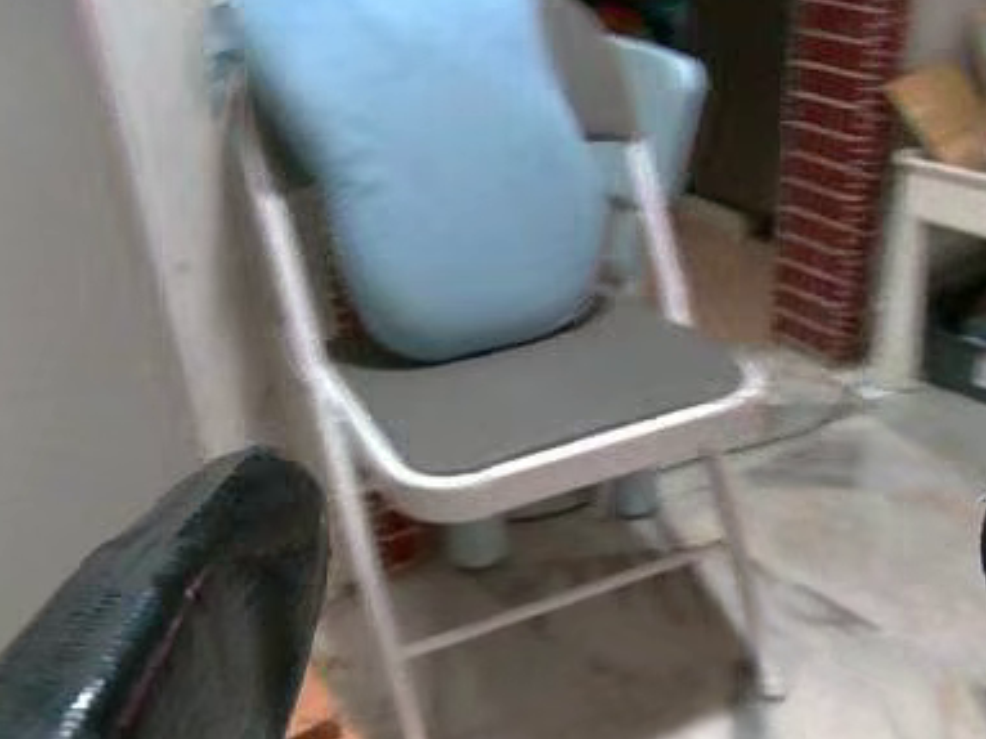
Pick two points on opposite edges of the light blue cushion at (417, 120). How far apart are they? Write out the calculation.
True size ≈ 26.6 cm
Edges: (301, 161), (551, 74)
Size in pixels = √((551 − 301)² + (161 − 74)²) = 265 px
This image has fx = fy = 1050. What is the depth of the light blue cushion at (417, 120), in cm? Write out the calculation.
Depth = focal length × true size / size in pixels = 1050 × 26.6 / 265 = 105.4 cm
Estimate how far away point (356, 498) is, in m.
1.011
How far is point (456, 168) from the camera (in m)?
1.001
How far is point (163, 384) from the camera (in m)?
0.668
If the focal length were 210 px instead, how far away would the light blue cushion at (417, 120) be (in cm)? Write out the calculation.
Depth = focal length × true size / size in pixels = 210 × 26.6 / 265 = 21.1 cm
